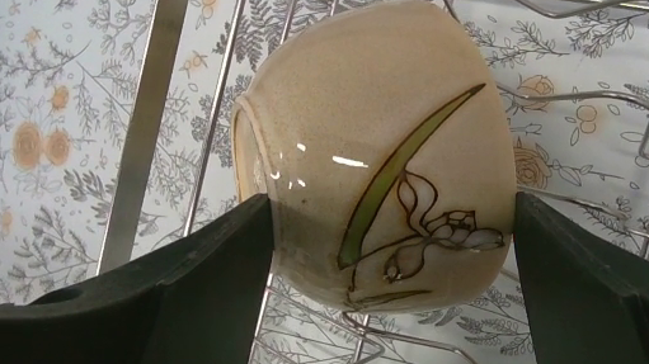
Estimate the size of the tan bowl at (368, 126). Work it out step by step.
True size ≈ 9.5 cm
Opposite edges: (337, 15), (411, 311)
Size in pixels = √((411 - 337)² + (311 - 15)²) = 305 px
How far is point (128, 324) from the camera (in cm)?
6.8
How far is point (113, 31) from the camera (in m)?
0.369
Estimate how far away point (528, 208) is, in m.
0.129
